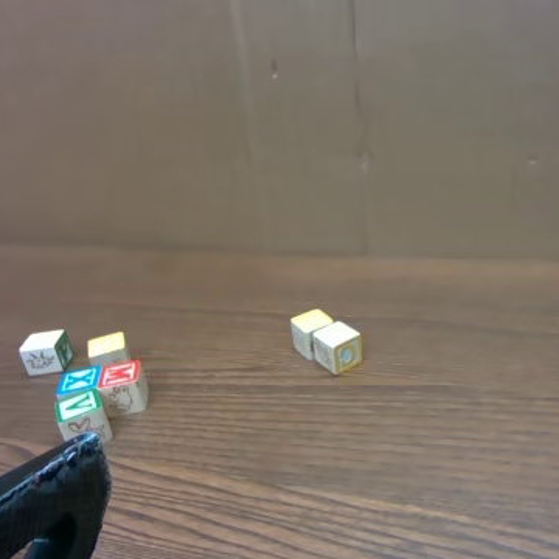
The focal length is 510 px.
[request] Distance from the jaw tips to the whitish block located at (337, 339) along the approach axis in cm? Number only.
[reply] 29.1
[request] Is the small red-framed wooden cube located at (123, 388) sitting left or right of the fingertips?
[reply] left
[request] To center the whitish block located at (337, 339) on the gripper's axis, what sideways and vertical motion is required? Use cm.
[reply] 1.1 left, 15.1 down
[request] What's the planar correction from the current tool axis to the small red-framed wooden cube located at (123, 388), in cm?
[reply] 17.6 left, 17.0 down
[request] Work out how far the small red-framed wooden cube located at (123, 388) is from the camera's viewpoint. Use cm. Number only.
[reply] 39.0
